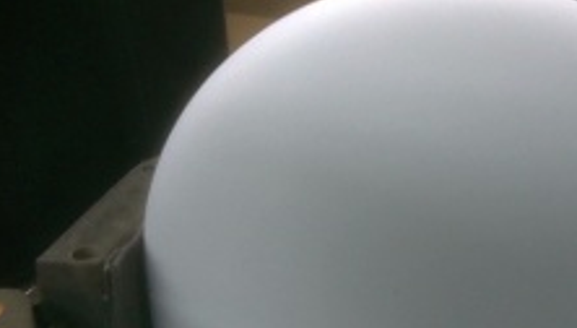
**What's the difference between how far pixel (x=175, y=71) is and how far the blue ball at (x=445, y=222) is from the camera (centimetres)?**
132.7

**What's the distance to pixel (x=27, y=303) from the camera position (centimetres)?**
7.2

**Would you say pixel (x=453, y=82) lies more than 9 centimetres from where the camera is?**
nope

